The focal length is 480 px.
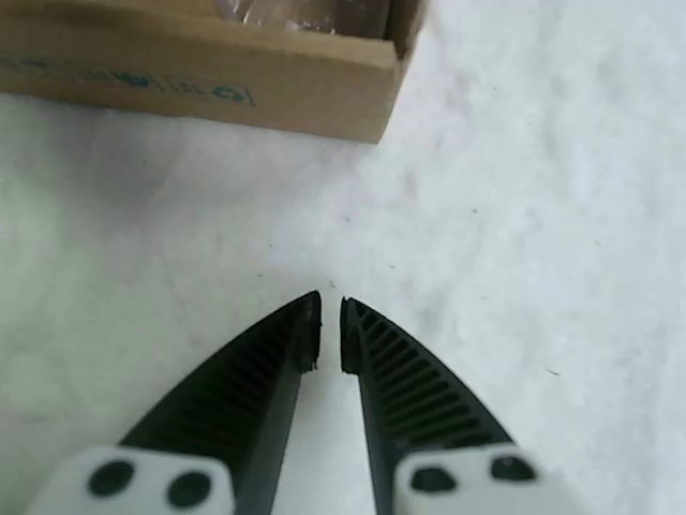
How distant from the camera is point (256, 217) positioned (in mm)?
149

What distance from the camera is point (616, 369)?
5.75 inches

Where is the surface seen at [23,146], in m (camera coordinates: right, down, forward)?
(-0.103, -0.035, 0.151)

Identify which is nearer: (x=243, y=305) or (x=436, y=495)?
(x=436, y=495)

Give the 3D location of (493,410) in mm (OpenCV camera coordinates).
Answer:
(42, 45, 145)

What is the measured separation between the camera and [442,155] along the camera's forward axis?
0.15 metres

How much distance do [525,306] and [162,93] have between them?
121 mm

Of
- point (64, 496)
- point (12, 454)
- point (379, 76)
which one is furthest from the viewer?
point (12, 454)

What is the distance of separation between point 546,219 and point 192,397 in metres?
0.11

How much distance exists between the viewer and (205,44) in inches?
3.92

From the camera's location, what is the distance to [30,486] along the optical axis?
0.456ft

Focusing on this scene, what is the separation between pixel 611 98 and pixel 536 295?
0.07 m

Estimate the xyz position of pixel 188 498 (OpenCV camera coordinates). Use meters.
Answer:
(-0.024, 0.035, 0.072)

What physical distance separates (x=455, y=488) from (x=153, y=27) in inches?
4.00

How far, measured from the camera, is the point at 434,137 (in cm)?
15.4

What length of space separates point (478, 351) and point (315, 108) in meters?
0.08

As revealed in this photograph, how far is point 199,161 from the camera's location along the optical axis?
6.10 inches

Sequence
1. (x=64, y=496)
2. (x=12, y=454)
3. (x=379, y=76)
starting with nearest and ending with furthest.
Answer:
(x=64, y=496), (x=379, y=76), (x=12, y=454)

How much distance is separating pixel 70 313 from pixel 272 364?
0.08 m

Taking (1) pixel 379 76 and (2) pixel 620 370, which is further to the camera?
(2) pixel 620 370

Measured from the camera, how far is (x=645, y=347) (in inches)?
5.80

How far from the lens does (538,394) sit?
0.474ft

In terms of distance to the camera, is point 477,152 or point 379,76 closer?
point 379,76
